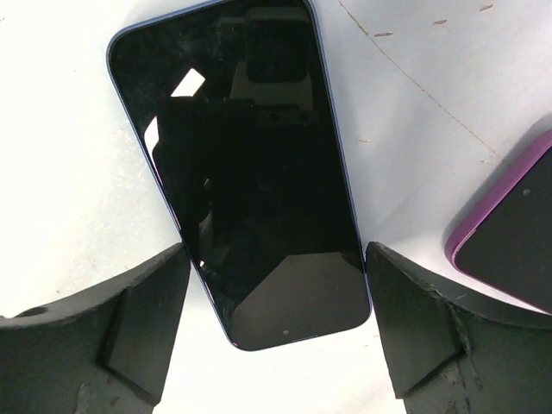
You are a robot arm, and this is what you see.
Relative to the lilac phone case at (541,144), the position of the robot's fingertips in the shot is lower.
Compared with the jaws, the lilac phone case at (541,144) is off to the right.
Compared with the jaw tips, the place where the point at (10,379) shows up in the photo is lower.
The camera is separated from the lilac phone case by 12.6cm.
